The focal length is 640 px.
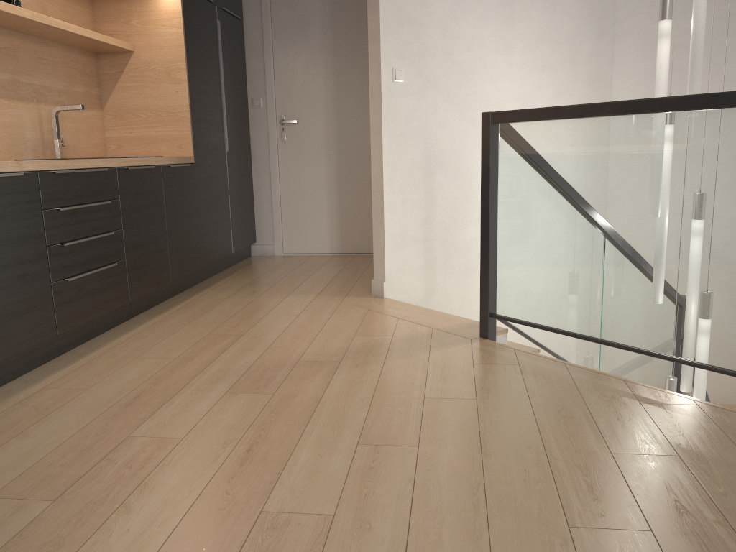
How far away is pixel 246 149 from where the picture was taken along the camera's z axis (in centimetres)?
520

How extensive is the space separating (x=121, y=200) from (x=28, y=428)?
1.48 m

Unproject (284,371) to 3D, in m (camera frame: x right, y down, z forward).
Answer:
(-0.33, 0.38, 2.53)

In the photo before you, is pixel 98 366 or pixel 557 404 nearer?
pixel 557 404

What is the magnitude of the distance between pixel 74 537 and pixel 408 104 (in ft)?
9.42

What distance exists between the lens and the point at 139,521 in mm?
1513

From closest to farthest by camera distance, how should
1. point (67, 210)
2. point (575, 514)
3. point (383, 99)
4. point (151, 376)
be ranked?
point (575, 514), point (151, 376), point (67, 210), point (383, 99)

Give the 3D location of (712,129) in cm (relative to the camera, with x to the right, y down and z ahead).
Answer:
(109, -46, 202)

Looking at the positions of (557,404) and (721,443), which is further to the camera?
(557,404)

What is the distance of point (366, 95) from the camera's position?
201 inches

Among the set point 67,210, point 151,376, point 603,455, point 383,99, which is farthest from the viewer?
point 383,99

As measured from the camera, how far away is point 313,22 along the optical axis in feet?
16.6

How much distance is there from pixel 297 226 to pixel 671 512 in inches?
166

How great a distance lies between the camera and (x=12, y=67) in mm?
3303

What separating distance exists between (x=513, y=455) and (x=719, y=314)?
88 cm

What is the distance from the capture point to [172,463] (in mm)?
1792

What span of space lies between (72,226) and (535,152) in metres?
2.02

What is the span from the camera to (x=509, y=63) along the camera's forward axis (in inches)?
163

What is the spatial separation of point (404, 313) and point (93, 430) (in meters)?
1.76

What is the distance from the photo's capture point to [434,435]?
75.8 inches

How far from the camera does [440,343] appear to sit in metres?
2.85

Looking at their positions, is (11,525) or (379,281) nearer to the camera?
(11,525)

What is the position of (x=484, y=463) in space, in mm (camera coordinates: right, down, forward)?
(318, 515, 1746)
